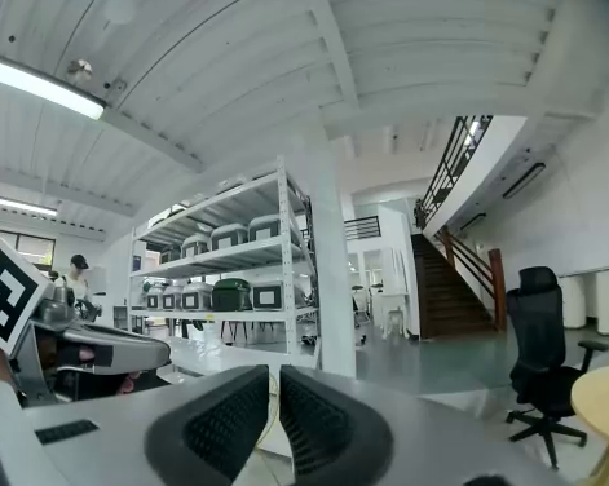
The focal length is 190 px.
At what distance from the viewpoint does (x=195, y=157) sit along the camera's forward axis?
7.114ft

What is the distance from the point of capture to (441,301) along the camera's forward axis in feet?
11.08

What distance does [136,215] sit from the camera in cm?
293.3

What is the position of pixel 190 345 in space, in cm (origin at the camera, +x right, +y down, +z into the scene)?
(-117.4, 105.4, 163.0)

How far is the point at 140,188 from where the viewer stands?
8.010ft

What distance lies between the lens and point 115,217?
3058 millimetres

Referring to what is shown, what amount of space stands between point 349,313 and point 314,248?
21.67 inches

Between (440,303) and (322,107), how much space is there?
12.452ft

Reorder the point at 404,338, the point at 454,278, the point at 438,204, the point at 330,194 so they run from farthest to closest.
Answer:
the point at 438,204
the point at 454,278
the point at 404,338
the point at 330,194

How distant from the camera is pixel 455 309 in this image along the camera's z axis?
3063mm

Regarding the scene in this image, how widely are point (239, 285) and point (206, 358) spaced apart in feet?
2.34

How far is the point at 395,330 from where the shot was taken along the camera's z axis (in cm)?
337.6

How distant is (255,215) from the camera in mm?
1737

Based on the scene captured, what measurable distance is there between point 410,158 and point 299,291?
804.6 cm

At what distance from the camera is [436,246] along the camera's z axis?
5.66 meters

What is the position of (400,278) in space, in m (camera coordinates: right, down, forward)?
(1.839, 0.634, 3.561)

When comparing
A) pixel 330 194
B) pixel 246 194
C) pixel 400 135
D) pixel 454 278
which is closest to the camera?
pixel 246 194

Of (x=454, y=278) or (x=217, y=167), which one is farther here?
(x=454, y=278)

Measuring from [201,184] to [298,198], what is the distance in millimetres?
1620

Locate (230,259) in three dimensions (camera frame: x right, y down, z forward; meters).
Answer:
(-0.578, 0.119, 1.457)

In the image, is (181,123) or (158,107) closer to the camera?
(158,107)

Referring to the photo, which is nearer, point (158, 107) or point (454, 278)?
point (158, 107)

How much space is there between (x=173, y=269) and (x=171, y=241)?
0.71 m
